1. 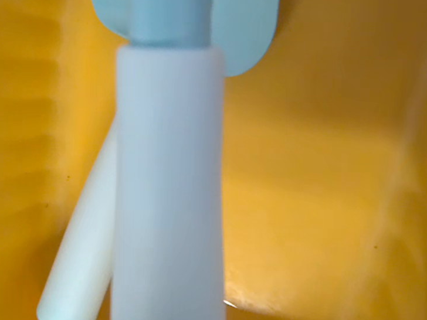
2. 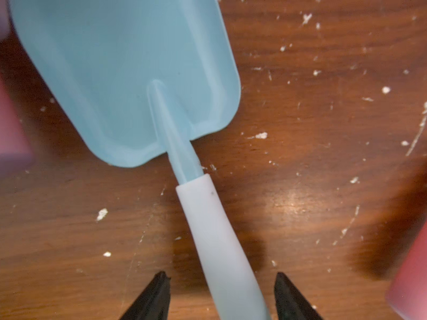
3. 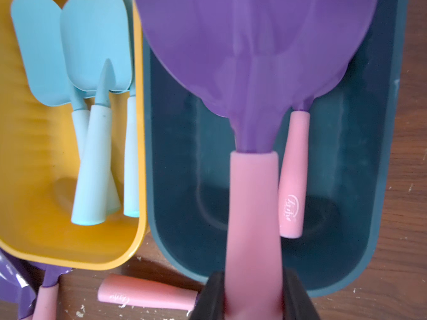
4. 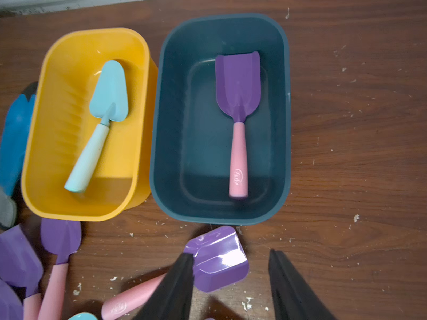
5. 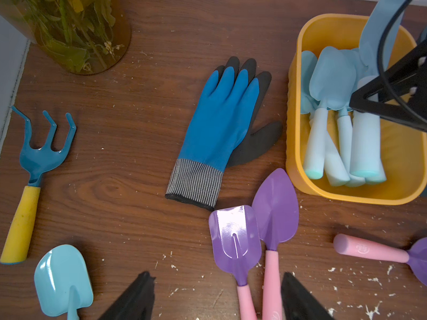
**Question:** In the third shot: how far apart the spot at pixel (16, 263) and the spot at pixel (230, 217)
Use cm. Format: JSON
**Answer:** {"estimate_cm": 33.7}

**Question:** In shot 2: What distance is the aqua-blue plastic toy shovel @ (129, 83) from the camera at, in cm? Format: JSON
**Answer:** {"estimate_cm": 8.9}

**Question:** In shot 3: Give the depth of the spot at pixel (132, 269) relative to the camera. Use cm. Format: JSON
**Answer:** {"estimate_cm": 25.8}

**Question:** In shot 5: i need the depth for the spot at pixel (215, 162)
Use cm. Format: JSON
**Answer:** {"estimate_cm": 26.5}

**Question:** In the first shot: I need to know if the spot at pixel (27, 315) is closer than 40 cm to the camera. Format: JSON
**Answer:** {"estimate": true}

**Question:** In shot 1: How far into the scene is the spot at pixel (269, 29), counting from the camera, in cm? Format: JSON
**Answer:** {"estimate_cm": 13.4}

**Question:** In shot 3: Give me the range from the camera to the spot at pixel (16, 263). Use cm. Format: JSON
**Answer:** {"estimate_cm": 29.1}

